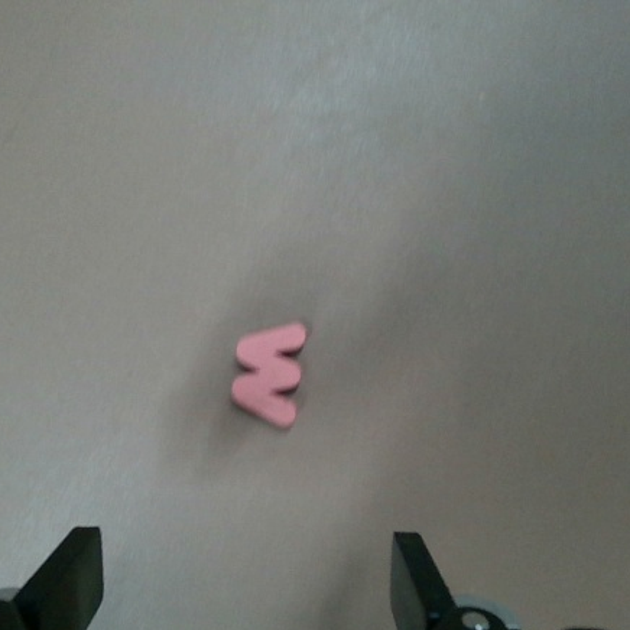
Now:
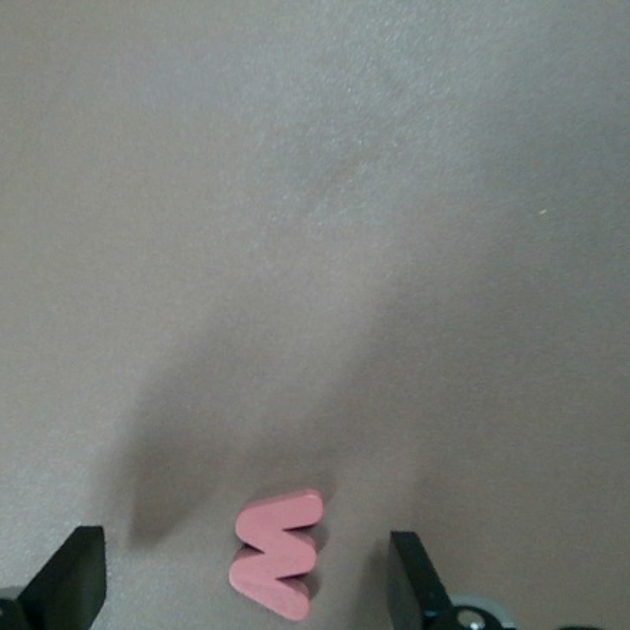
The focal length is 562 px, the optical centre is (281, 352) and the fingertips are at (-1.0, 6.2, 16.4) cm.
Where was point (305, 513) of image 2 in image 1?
[292, 341]
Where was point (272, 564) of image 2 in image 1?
[265, 382]
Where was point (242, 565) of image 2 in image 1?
[241, 384]
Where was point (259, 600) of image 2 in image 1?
[255, 412]
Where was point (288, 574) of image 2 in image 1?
[278, 390]
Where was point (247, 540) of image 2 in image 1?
[245, 363]
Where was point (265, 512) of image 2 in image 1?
[259, 340]
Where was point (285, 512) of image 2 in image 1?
[276, 340]
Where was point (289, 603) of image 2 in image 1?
[280, 414]
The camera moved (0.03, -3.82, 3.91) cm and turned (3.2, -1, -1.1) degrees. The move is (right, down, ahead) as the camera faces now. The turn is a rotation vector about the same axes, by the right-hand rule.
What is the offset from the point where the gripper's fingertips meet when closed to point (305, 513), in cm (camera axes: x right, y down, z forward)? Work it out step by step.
Match in image 1: (292, 341)
Lens distortion: small
With the camera's turn undone = (292, 341) rotated by (-3.2, 1, 1.1) degrees = (302, 373)
Shift in y = 373 - 513 = -140 px
Pixels from centre = 373 - 352 = 21 px
Depth = (focal length * move down - pixels from centre * move ahead) / shift = (562 * (-3.82) - 21 * 3.91) / (-140) = (-2146.84 - 82.11) / (-140) = -2228.95 / (-140) = 15.9 cm
Right of the camera = (x - centre x) * depth / focal length = (305 - 281) * 15.9 / 562 = 0.7 cm
Down from the camera = (y - centre y) * depth / focal length = (513 - 352) * 15.9 / 562 = 4.6 cm
From the fingertips = (right, down, depth) - fingertips = (0.7, 4.6, 15.9) - (-1.0, 6.2, 16.4) = (1.7, -1.6, -0.5) cm
Between the fingers? maybe
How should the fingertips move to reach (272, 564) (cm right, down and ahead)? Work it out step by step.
Match in image 1: (265, 382)
Lens distortion: small
With the camera's turn undone = (265, 382) rotated by (-3.2, 1, 1.1) degrees = (274, 413)
Shift in y = 413 - 564 = -151 px
Pixels from centre = 413 - 352 = 61 px
Depth = (focal length * move down - pixels from centre * move ahead) / shift = (562 * (-3.82) - 61 * 3.91) / (-151) = (-2146.84 - 238.51) / (-151) = -2385.35 / (-151) = 15.8 cm
Right of the camera = (x - centre x) * depth / focal length = (272 - 281) * 15.8 / 562 = -0.3 cm
Down from the camera = (y - centre y) * depth / focal length = (564 - 352) * 15.8 / 562 = 6.0 cm
From the fingertips = (right, down, depth) - fingertips = (-0.3, 6.0, 15.8) - (-1.0, 6.2, 16.4) = (0.7, -0.2, -0.6) cm
Between the fingers? yes
